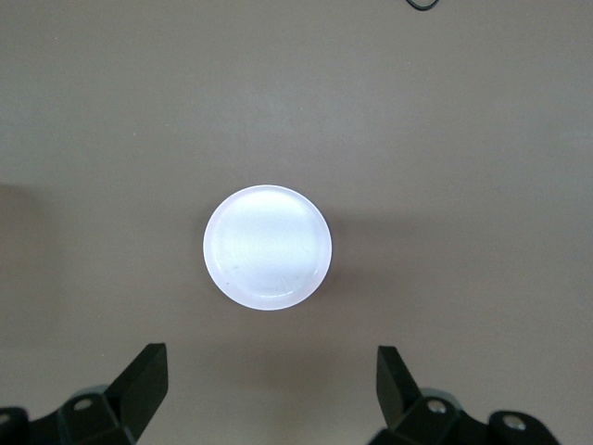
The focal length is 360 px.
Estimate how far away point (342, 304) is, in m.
0.55
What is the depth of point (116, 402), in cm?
11.2
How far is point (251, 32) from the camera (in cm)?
49.0
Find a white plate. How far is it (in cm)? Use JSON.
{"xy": [266, 236], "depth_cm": 52.8}
